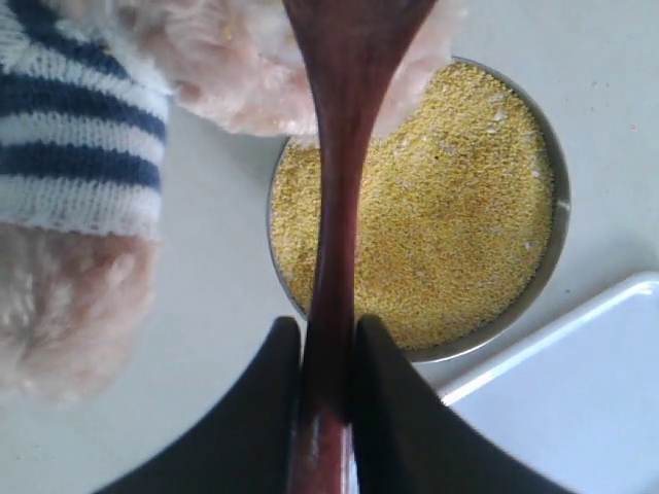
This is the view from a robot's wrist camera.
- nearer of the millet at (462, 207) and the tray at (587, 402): millet
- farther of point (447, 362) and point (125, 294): point (447, 362)
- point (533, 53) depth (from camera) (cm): 30.9
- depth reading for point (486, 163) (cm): 25.4
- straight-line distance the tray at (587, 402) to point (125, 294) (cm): 34.9
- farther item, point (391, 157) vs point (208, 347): point (208, 347)
